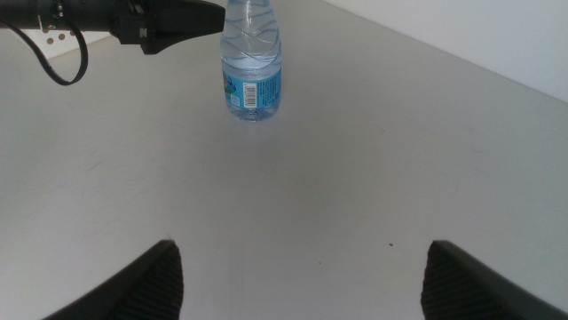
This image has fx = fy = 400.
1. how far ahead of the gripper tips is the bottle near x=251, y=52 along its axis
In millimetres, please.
Approx. 316 mm.
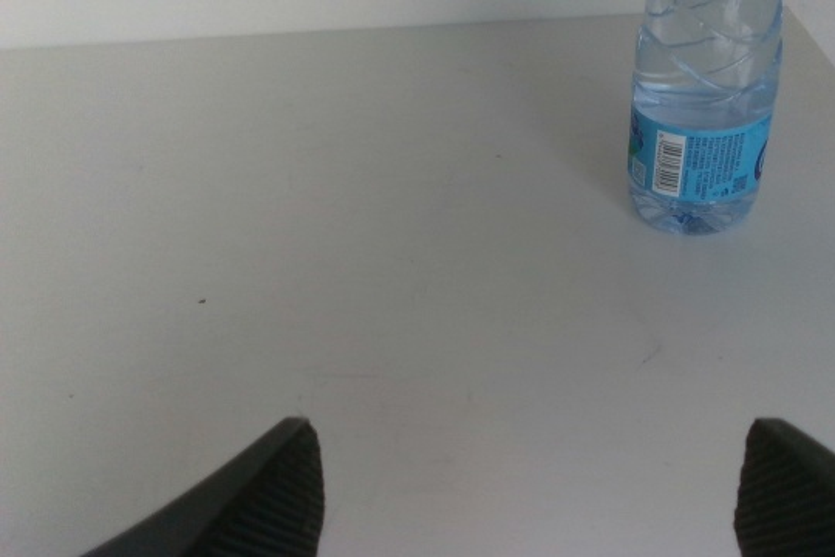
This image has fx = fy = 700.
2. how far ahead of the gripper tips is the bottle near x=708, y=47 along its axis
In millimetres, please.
Approx. 213 mm.
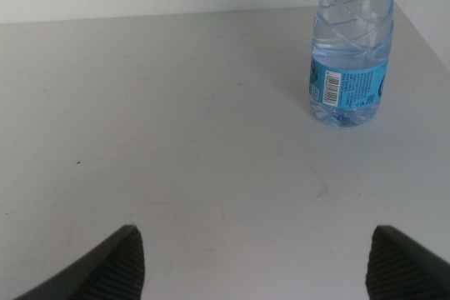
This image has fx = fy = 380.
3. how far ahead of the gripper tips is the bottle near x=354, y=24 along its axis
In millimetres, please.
Approx. 211 mm.
